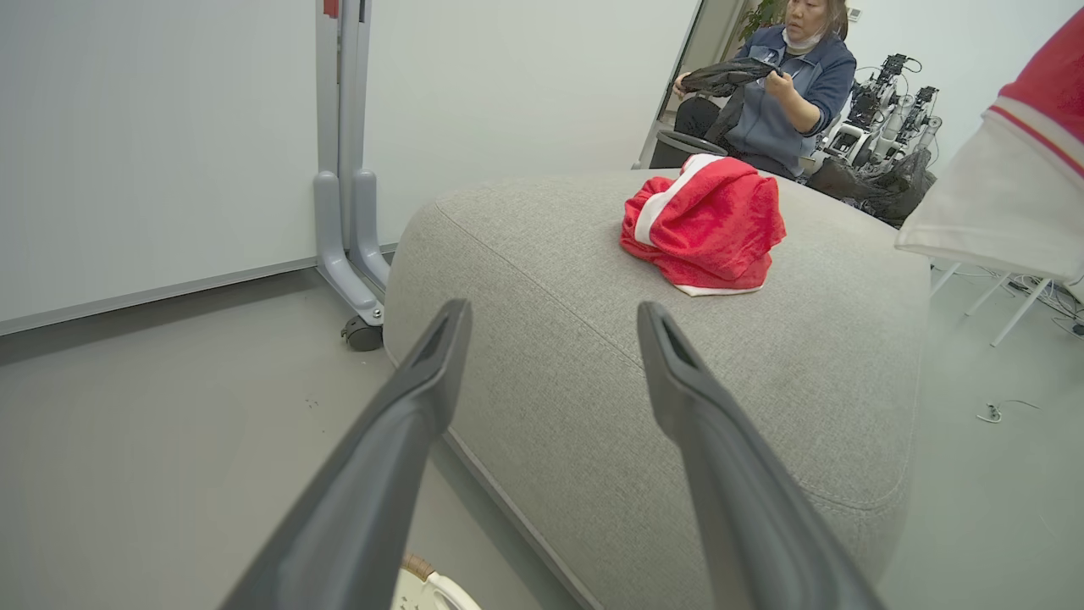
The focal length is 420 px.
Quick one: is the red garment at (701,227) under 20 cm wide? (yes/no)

yes

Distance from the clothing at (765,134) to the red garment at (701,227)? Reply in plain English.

Just about 153.3 cm.

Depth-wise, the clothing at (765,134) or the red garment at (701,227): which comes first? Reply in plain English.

That would be the red garment.

